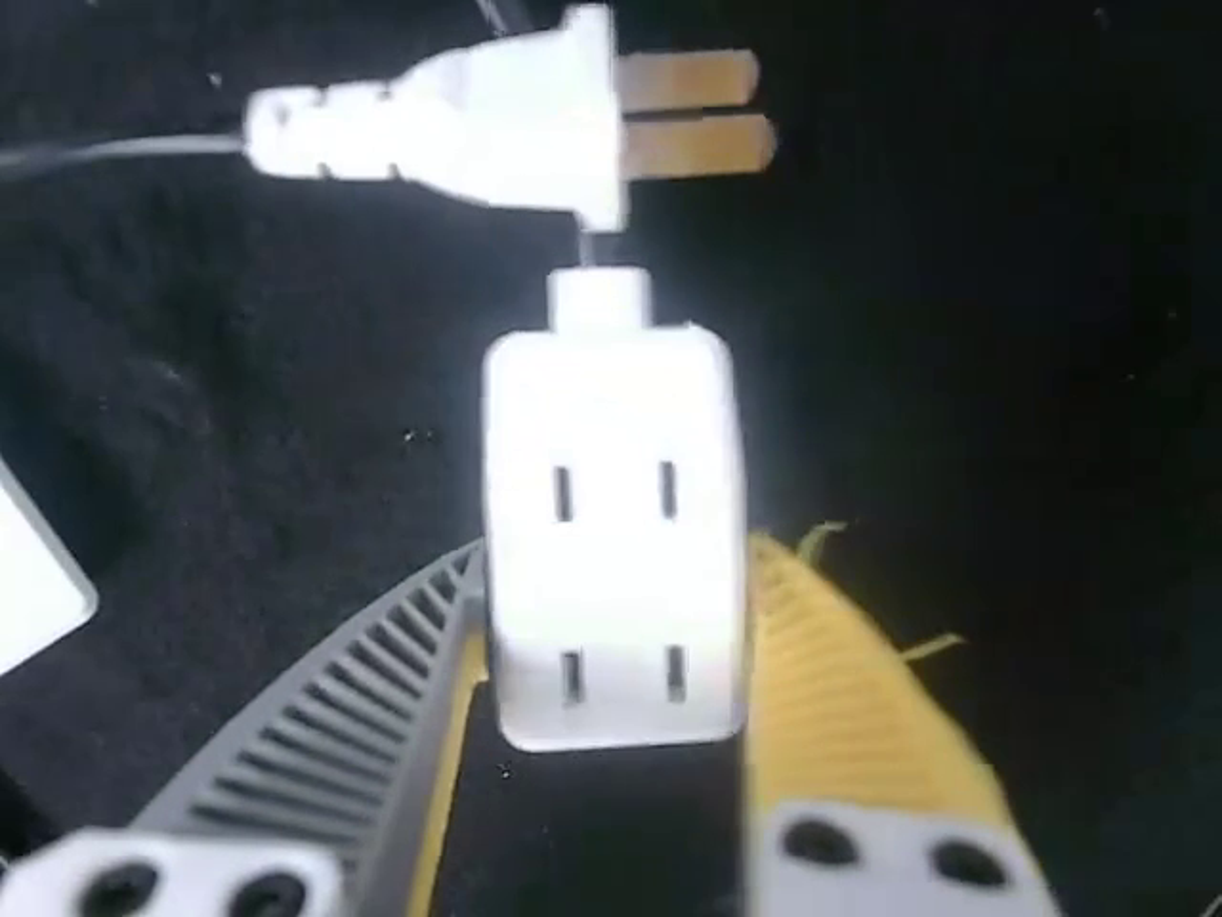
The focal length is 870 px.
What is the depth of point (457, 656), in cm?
10.4
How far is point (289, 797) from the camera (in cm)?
8.1
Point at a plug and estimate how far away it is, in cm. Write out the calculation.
Location: (613, 449)
Endpoints: (607, 267), (622, 744)
Apparent size = √((622 − 607)² + (744 − 267)²) = 477 px
Real size ≈ 6.1 cm
Depth = focal length × real size / apparent size = 870 × 6.1 / 477 = 11.1 cm
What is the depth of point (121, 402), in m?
0.148
